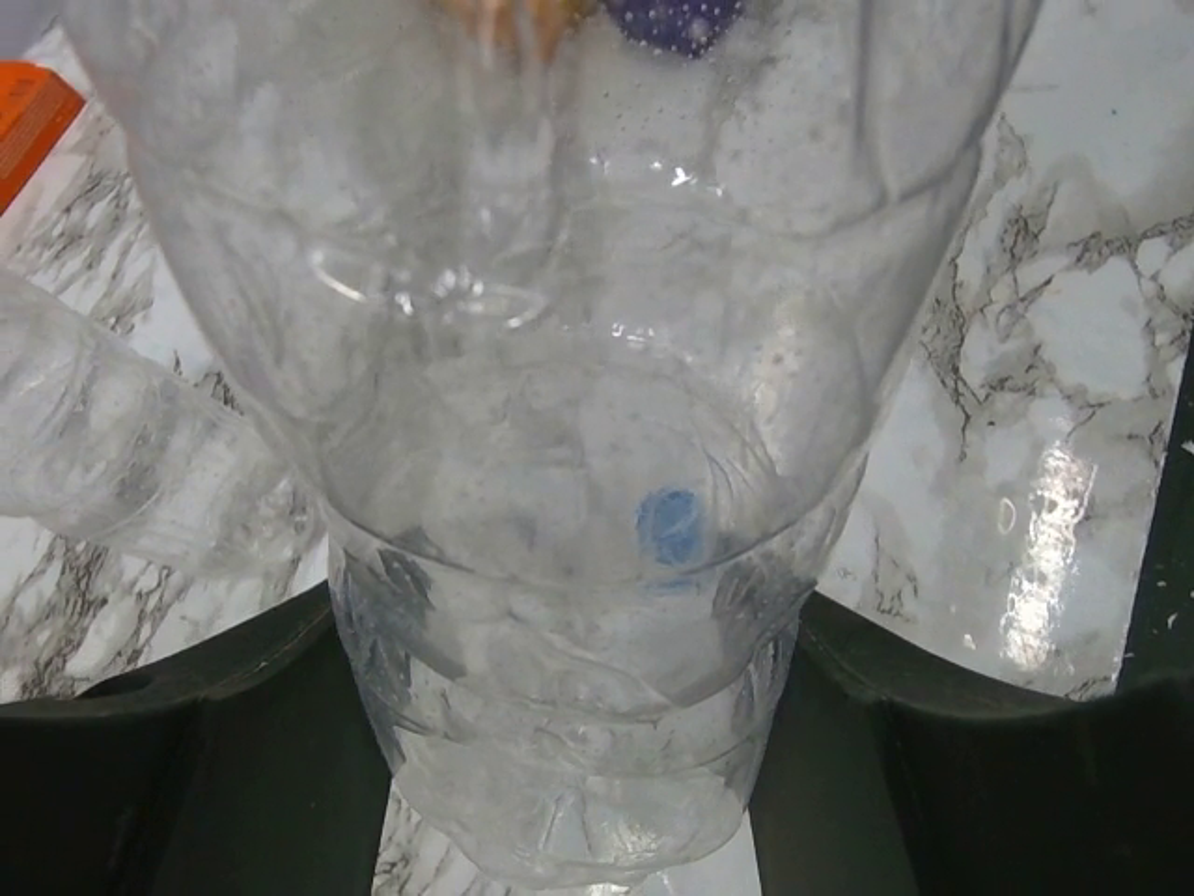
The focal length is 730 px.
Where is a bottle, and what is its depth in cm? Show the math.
Location: (122, 458)
Opposite edges: (76, 537), (175, 376)
Size in pixels = sqrt((175 - 76)**2 + (537 - 376)**2) = 189 px
True size ~ 6.1 cm
Depth = focal length * true size / size in pixels = 730 * 6.1 / 189 = 23.6 cm
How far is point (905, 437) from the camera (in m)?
0.27
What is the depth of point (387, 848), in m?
0.26
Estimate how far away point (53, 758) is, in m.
0.05
